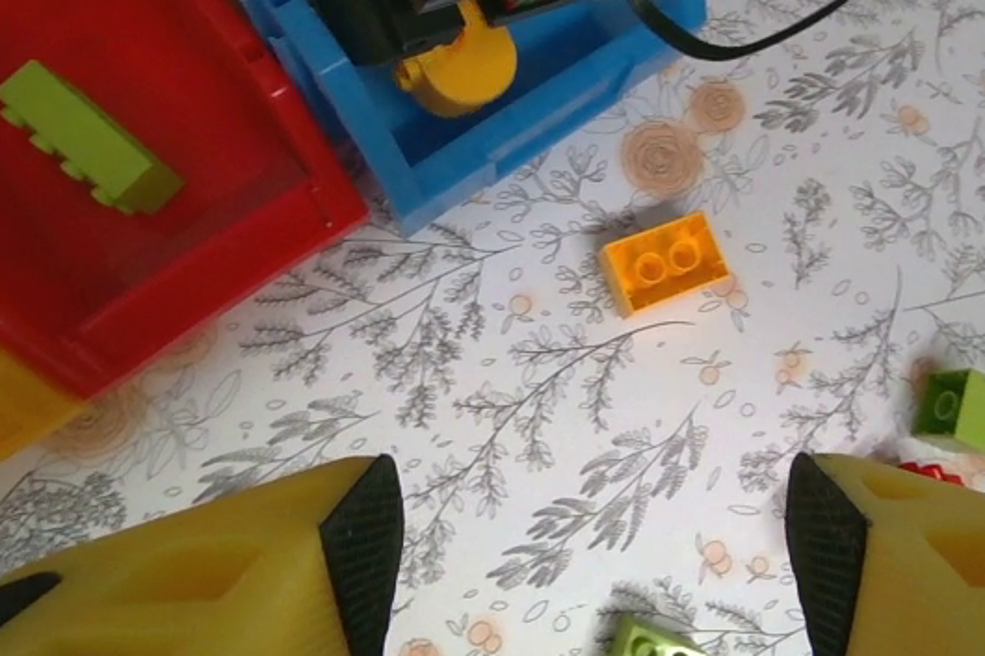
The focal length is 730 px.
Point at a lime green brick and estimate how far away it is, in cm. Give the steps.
Position in the image: (84, 136)
Edges: (61, 170), (109, 115)
Apparent size = √((109 − 61)² + (170 − 115)²) = 73 px
Actual size ≈ 2.7 cm
Distance = focal length × actual size ÷ apparent size = 730 × 2.7 ÷ 73 = 27.0 cm
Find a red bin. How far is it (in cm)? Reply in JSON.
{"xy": [257, 177], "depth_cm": 31.1}
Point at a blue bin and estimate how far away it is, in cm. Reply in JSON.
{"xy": [556, 93], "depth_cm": 28.4}
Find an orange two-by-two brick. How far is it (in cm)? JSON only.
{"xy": [666, 264], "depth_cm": 31.2}
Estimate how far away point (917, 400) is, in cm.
33.5
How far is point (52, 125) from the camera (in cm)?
27.2
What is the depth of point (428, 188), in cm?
26.5
